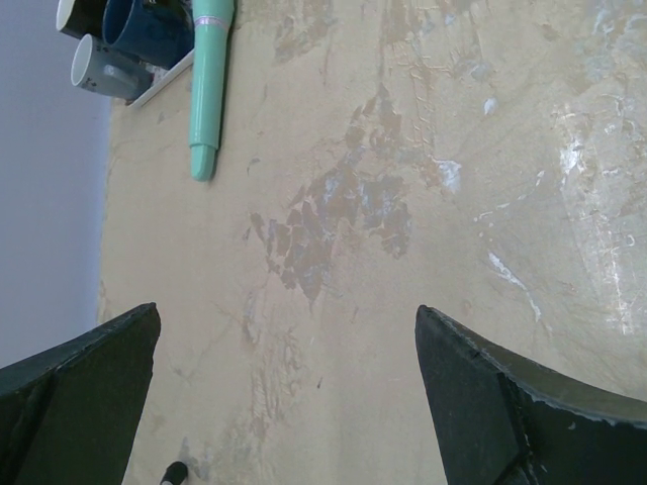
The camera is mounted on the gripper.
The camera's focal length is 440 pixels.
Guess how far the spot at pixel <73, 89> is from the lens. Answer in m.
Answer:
About 0.712 m
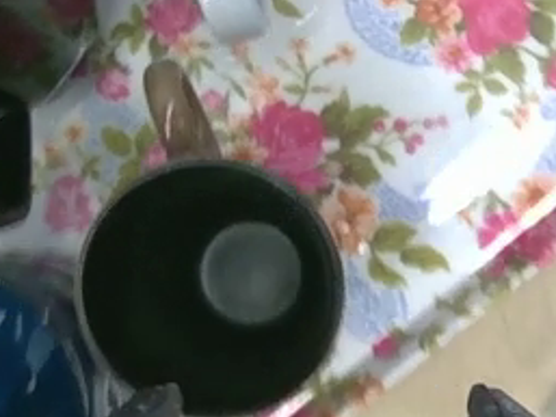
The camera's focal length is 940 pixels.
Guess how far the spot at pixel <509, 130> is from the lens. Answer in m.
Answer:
About 0.310 m
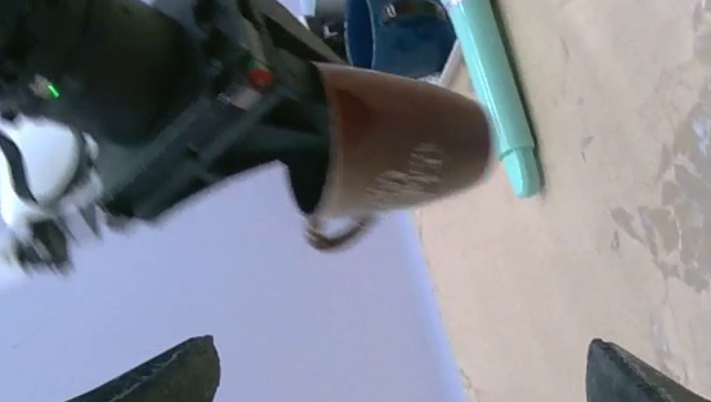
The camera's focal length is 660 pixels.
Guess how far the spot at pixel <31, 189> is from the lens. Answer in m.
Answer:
About 0.309 m
